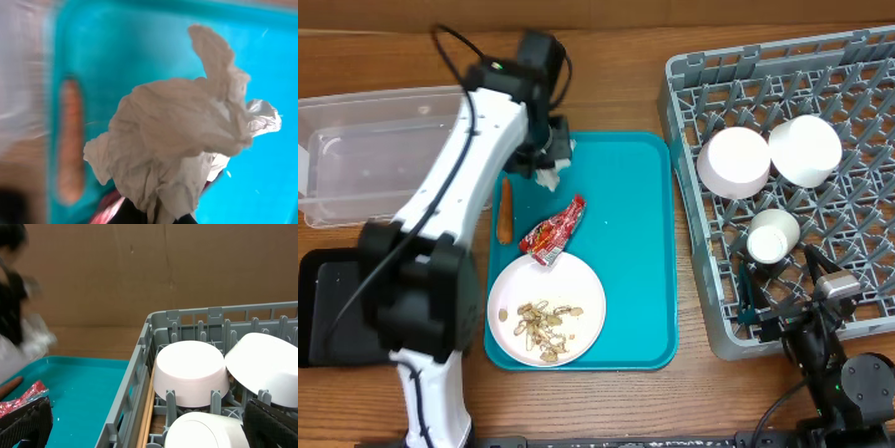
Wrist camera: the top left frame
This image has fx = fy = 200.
| distance, fingertips to the crumpled napkin at 178,124 | 3.7 cm |
